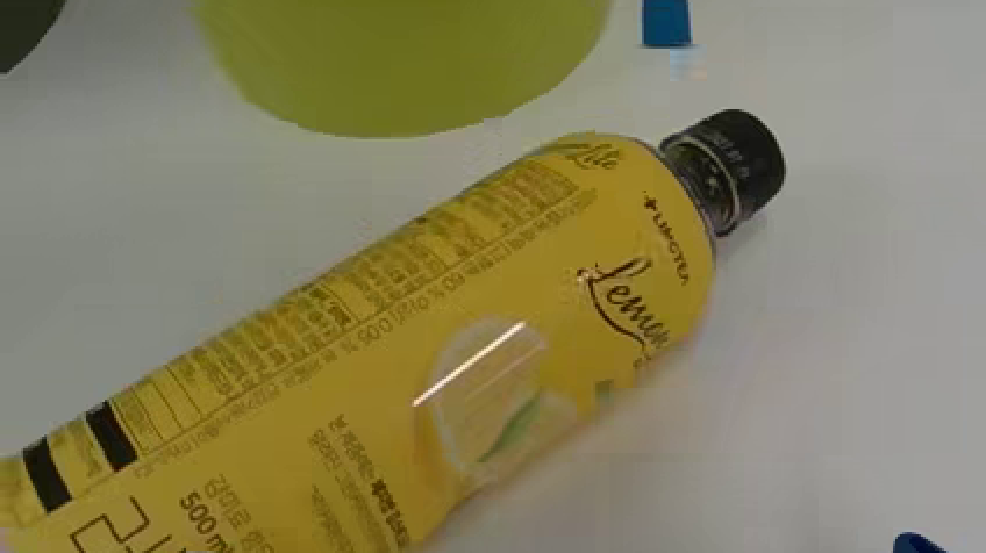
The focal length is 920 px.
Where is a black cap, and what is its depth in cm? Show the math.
Pixel: (731, 168)
Edge pixels: (702, 121), (760, 208)
Apparent size = √((760 − 702)² + (208 − 121)²) = 105 px
Actual size ≈ 2.9 cm
Distance from the camera = focal length × actual size / apparent size = 920 × 2.9 / 105 = 25.4 cm
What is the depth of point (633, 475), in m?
0.237
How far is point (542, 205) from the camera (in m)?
0.211
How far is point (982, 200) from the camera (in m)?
0.296
